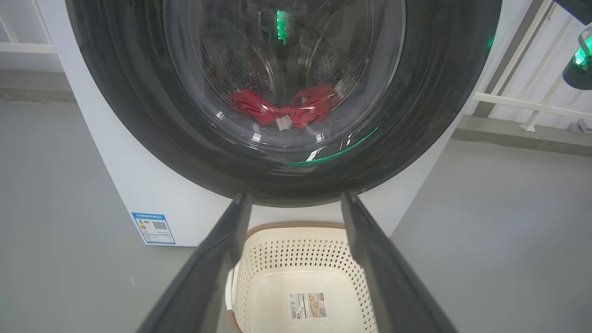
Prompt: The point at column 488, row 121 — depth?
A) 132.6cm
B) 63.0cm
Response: A

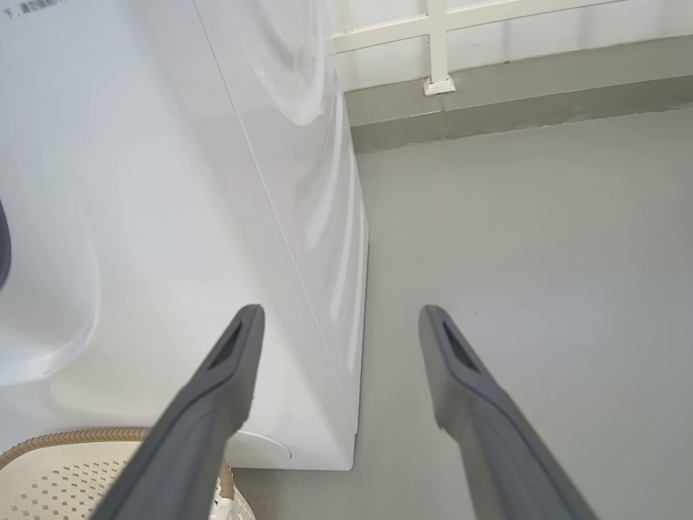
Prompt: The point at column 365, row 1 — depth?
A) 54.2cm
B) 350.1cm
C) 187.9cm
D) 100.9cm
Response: D

